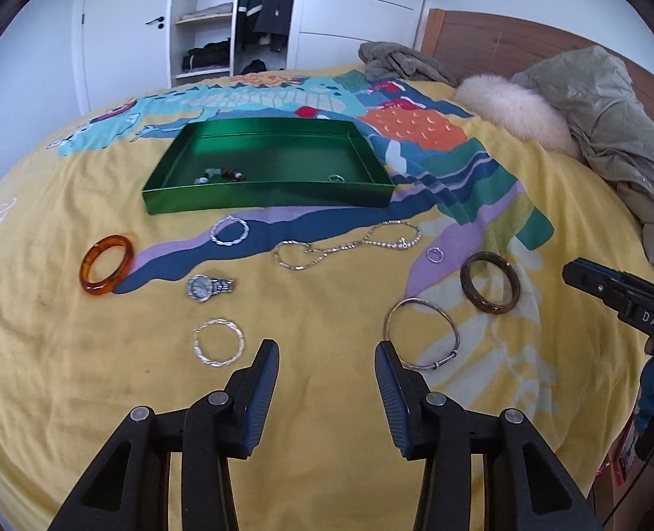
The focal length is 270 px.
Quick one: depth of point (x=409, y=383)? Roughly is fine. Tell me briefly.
From where the picture was taken, point (x=409, y=383) is about 8cm away.
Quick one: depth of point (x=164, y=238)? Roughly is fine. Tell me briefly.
From where the picture was taken, point (x=164, y=238) is about 25cm away.
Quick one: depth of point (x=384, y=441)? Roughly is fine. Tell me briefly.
From where the picture was taken, point (x=384, y=441) is about 15cm away.
